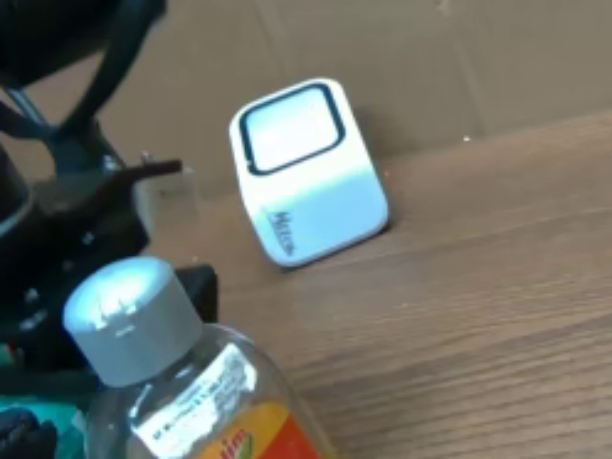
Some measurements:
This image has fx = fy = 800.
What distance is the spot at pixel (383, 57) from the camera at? approx. 63.7 cm
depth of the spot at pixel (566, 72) approx. 58.5 cm
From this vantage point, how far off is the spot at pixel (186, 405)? approx. 24.1 cm
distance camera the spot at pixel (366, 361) approx. 44.5 cm
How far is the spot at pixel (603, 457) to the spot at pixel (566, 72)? approx. 35.3 cm
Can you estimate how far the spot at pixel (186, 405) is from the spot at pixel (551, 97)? approx. 45.0 cm
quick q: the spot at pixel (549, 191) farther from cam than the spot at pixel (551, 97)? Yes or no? no
